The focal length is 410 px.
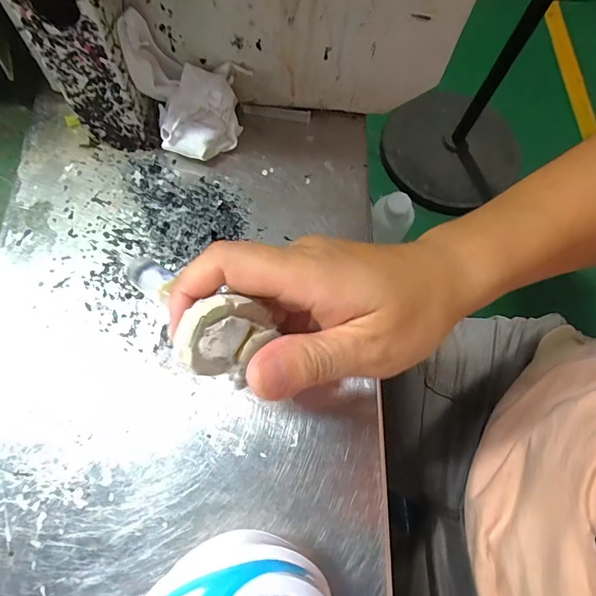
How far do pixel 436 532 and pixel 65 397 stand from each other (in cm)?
34.5

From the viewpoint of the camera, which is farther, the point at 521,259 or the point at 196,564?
the point at 521,259

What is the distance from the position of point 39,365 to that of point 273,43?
0.775 ft

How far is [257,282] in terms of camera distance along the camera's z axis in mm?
167

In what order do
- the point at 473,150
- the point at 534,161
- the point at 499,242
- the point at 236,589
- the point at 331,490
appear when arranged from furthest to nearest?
the point at 534,161
the point at 473,150
the point at 331,490
the point at 499,242
the point at 236,589

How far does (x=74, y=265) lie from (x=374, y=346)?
194 millimetres

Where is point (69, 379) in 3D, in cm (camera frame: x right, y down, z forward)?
(-12.9, 4.6, 23.4)

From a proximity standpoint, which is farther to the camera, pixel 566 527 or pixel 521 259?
pixel 566 527

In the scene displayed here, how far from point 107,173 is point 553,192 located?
27.4cm

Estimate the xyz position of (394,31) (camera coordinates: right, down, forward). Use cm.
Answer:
(5.8, -16.0, 24.9)

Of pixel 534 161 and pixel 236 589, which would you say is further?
pixel 534 161

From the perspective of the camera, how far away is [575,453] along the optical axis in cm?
27.3

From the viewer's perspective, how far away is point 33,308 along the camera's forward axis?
245 mm

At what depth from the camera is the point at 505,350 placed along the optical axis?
1.356ft

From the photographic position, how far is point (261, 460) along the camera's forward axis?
8.89 inches

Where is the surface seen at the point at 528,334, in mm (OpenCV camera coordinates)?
(231, 37, 406)

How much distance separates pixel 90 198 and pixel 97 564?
0.694ft

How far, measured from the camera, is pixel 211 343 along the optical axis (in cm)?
16.0

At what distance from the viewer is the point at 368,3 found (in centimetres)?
23.2

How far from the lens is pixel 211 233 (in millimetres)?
264

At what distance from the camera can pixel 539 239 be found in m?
0.203

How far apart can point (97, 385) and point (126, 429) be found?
3.1 centimetres

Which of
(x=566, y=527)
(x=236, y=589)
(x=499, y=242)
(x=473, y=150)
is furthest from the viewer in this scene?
(x=473, y=150)
